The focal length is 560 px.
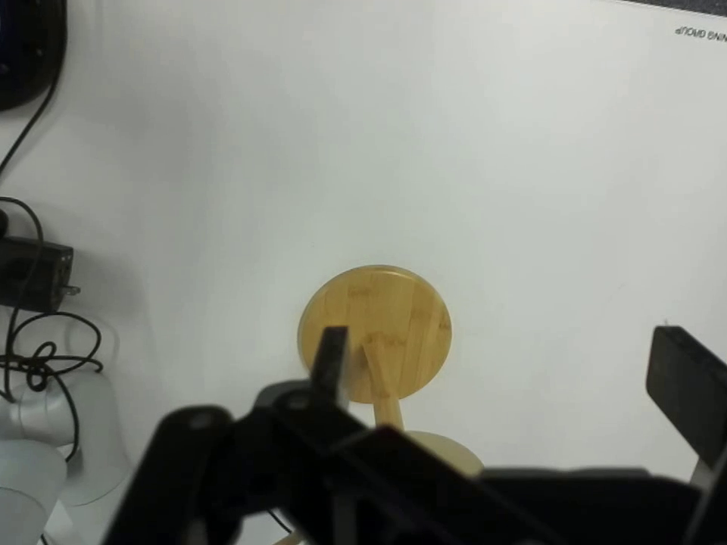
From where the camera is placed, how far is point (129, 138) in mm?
517

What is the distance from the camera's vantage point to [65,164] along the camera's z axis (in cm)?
52.3

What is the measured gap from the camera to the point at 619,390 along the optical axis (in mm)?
653

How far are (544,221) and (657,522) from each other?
51.5 cm

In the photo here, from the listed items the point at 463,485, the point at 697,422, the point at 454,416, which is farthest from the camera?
the point at 454,416

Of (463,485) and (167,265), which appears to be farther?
(167,265)

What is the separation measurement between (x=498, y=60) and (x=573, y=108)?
8.9 cm

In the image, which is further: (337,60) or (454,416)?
(454,416)

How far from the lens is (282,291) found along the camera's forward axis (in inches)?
22.92

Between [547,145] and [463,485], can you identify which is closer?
[463,485]

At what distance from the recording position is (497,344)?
62.0 centimetres

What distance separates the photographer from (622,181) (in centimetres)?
55.8

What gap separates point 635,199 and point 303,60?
36.2 centimetres

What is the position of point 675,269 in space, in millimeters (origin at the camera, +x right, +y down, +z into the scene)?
(343, -4, 597)

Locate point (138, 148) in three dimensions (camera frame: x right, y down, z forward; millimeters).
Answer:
(-206, -114, 521)

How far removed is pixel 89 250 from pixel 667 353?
0.538 m

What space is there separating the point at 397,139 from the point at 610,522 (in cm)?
47.8

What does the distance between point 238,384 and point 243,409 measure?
0.032 metres

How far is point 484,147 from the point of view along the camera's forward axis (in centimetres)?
53.9

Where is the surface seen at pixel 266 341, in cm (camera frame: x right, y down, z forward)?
(-10.3, 7.5, 60.3)

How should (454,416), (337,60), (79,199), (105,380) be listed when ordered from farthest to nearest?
(454,416), (105,380), (79,199), (337,60)

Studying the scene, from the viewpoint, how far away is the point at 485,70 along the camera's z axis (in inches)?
20.21

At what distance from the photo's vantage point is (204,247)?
0.560m
